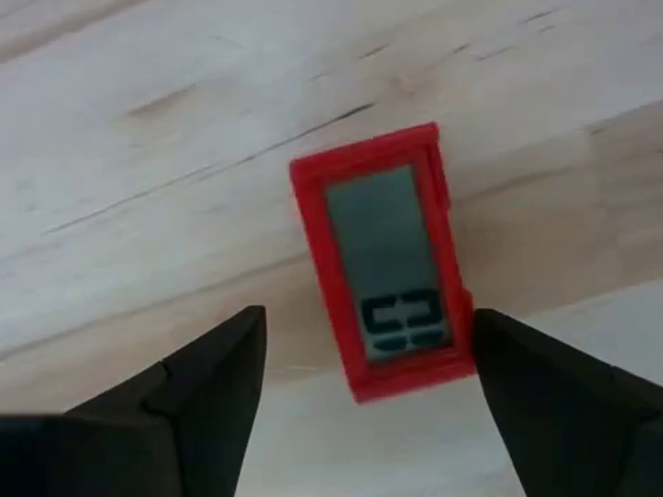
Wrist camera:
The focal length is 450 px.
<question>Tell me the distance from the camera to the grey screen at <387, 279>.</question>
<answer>108 mm</answer>
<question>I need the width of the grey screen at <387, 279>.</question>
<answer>21 mm</answer>
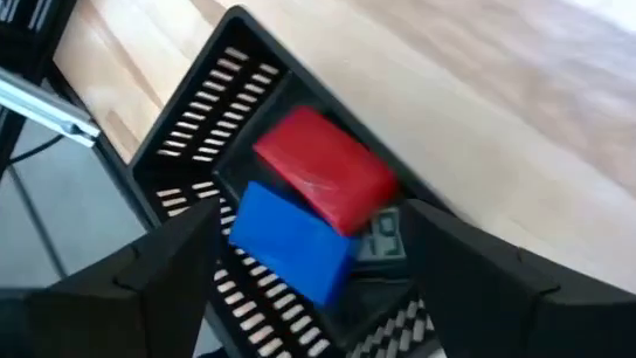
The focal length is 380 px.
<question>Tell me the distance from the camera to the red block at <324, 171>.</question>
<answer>170 mm</answer>
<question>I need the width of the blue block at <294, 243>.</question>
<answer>36 mm</answer>
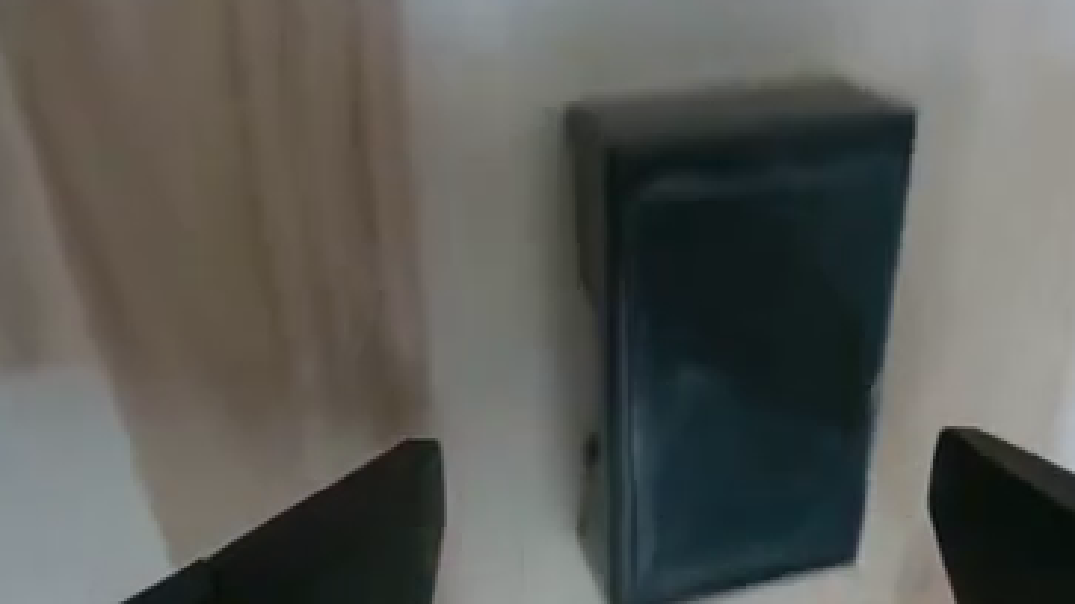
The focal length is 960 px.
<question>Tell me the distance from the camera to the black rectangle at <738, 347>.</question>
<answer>107 mm</answer>
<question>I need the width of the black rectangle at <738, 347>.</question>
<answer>34 mm</answer>
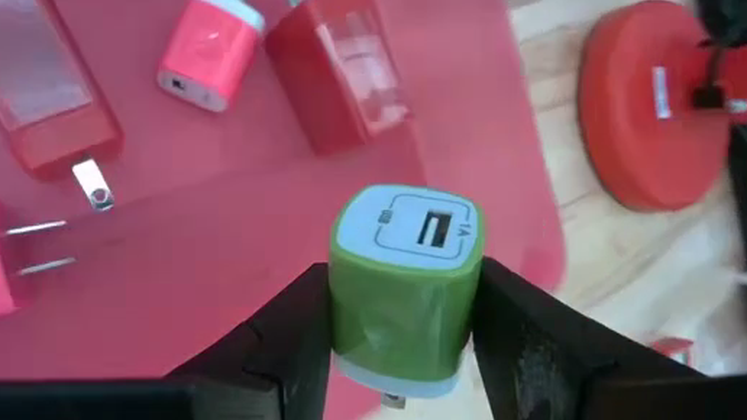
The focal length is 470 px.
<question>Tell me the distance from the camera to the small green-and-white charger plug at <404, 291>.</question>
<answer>84 mm</answer>
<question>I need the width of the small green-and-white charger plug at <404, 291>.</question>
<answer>27 mm</answer>
